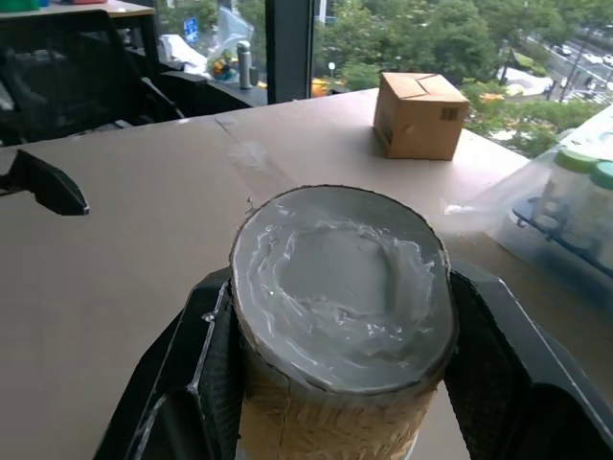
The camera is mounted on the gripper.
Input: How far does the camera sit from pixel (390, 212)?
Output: 9.9 centimetres
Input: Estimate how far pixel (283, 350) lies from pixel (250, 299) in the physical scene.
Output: 1.3 centimetres
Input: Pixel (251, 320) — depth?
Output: 7.4 centimetres
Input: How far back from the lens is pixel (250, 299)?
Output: 7.8 centimetres
